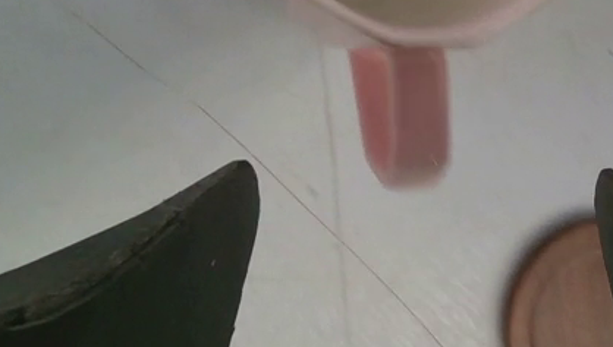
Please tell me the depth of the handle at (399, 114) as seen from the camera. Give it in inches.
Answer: 6.0in
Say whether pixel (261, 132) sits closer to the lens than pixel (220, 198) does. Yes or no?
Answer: no
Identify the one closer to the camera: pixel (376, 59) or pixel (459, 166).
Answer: pixel (376, 59)
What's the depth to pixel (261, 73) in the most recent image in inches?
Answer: 9.7in
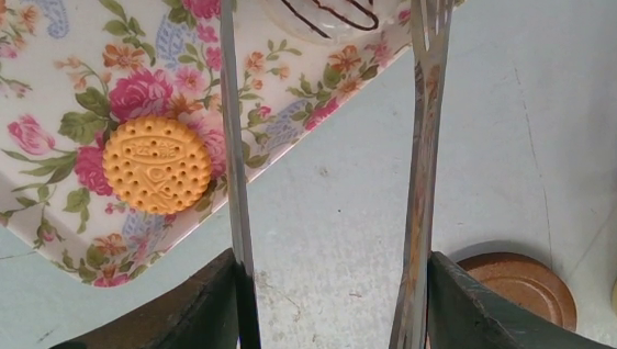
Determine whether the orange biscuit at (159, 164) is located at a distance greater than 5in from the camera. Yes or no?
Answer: yes
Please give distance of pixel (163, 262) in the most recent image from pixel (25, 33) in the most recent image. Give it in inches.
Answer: 4.9in
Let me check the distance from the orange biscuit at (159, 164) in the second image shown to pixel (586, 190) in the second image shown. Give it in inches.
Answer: 9.1in
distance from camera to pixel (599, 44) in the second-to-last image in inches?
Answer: 10.1in
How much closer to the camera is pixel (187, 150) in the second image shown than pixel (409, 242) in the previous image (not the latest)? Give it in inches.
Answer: 1.4in
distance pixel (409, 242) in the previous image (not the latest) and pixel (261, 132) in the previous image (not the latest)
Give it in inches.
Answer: 2.9in
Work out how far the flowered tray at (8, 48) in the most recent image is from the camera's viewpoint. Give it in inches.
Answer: 8.5in
